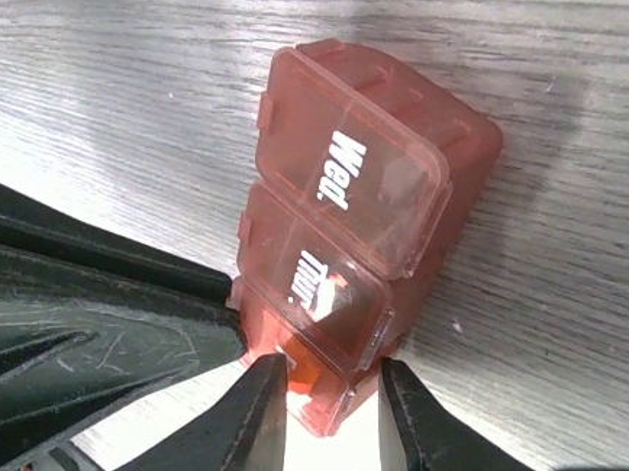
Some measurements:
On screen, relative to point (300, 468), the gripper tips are higher.
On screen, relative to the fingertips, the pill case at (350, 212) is higher.
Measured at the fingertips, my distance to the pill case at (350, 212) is 5 cm.
